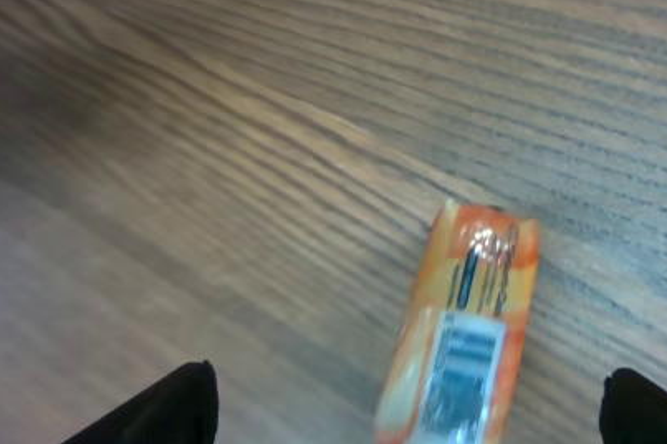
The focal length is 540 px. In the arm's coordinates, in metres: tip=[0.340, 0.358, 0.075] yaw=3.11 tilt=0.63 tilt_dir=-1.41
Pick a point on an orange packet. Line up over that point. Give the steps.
Orange packet: at (457, 357)
Where the gripper would land: (432, 370)
Error right in the image ≈ 0.006 m
Error up in the image ≈ 0.003 m
Image right, in the arm's axes = (cos(yaw), sin(yaw)) = (cos(3.11), sin(3.11)) = (-1.000, 0.032)
Image up, in the arm's axes = (-sin(yaw), cos(yaw)) = (-0.032, -1.000)
Move = error right × image right + error up × image up = 0.006 × (-1.000, 0.032) + 0.003 × (-0.032, -1.000) = (-0.006, -0.003) m
New position = tip + move = (0.340, 0.358) + (-0.006, -0.003) = (0.334, 0.355) m
Length of the move = √((-0.006)² + (-0.003)²) = 0.007 m
Lined up to begin with (within 0.02 m)? 0.007 < 0.02, so yes
